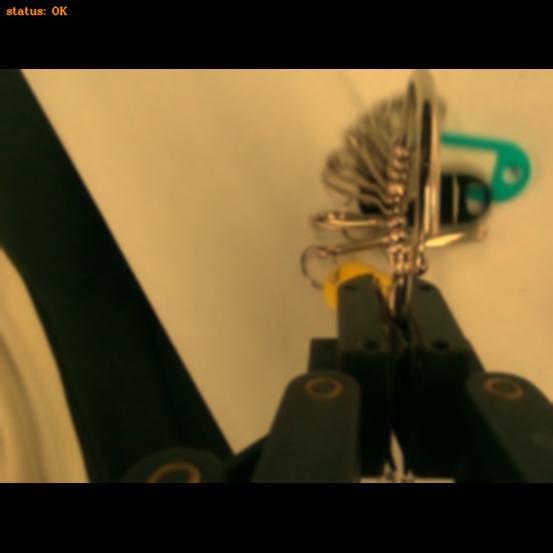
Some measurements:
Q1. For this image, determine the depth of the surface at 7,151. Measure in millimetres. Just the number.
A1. 322

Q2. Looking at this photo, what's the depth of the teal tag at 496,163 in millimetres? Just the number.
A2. 159

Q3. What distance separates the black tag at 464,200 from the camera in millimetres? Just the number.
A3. 161

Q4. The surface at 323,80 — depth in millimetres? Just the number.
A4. 177

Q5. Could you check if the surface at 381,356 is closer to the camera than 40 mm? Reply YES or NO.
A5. NO

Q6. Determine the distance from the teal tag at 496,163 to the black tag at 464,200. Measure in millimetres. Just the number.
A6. 17

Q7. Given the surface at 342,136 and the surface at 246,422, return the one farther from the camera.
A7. surface at 246,422

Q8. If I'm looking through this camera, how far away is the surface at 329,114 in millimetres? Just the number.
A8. 178

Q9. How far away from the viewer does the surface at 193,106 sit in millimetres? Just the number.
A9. 197

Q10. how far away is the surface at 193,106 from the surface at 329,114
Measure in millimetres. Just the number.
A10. 57

